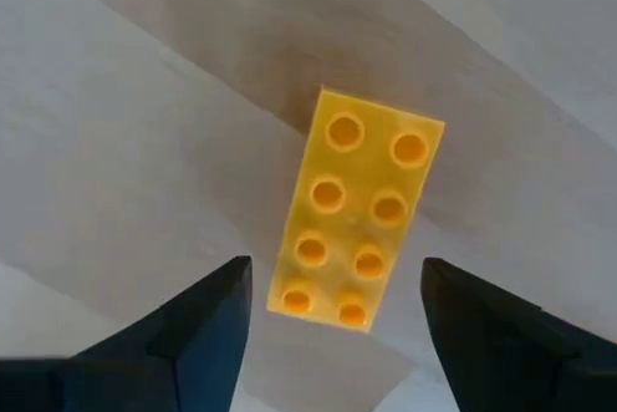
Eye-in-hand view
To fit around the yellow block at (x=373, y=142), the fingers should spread 32 mm.
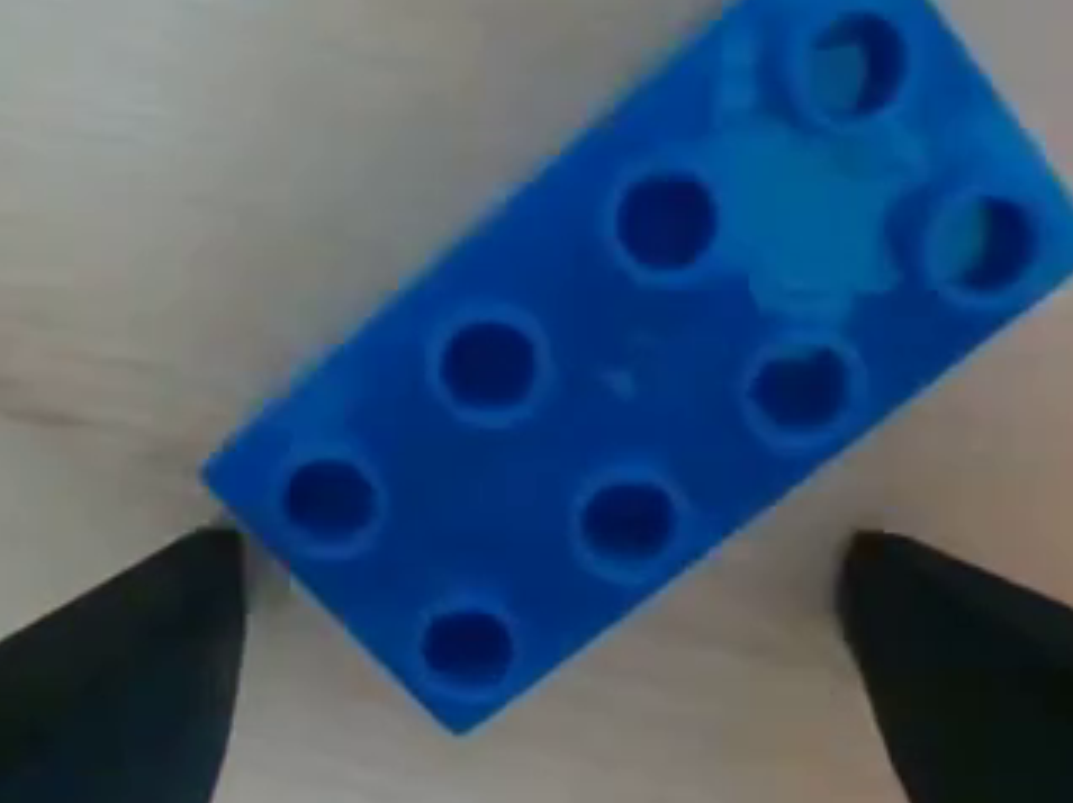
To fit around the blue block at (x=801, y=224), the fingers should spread 32 mm.
